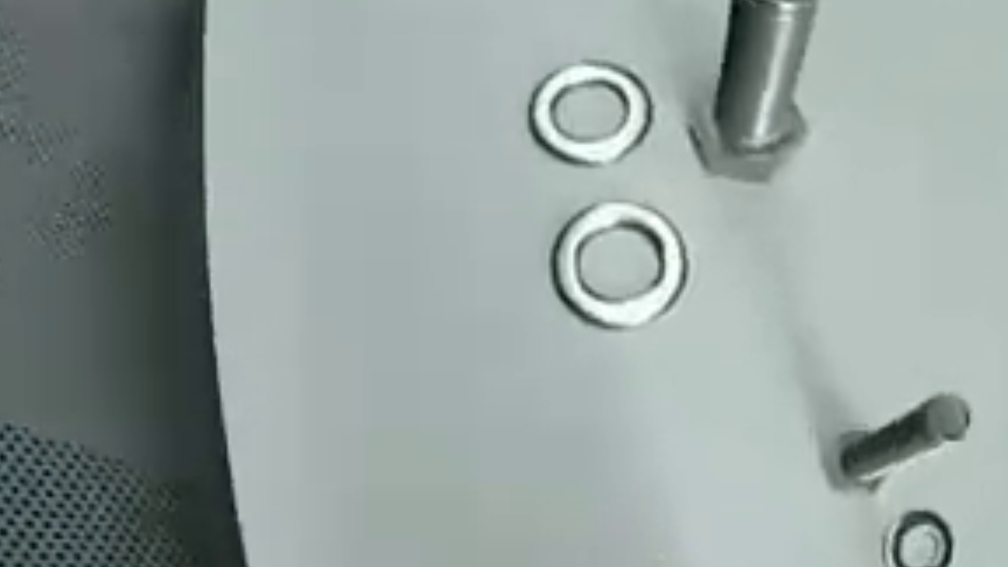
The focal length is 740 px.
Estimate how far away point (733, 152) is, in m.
0.19
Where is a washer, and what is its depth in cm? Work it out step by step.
Position in the image: (610, 78)
Edge pixels: (530, 115), (649, 115)
Apparent size = 649 − 530 = 119 px
True size ≈ 3.6 cm
Depth = focal length × true size ÷ apparent size = 740 × 3.6 ÷ 119 = 22.4 cm
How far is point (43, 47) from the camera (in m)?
0.23
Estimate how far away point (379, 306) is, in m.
0.21
